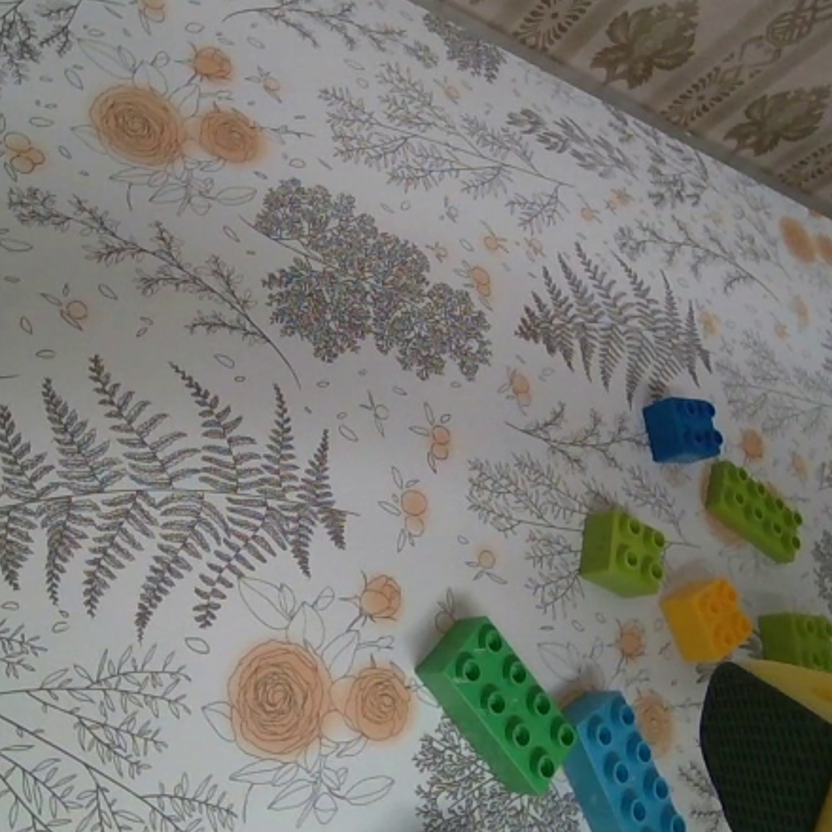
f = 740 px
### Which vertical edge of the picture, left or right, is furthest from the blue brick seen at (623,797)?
left

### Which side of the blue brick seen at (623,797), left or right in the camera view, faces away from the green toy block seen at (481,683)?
right

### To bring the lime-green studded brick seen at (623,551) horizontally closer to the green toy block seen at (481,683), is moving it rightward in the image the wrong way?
yes

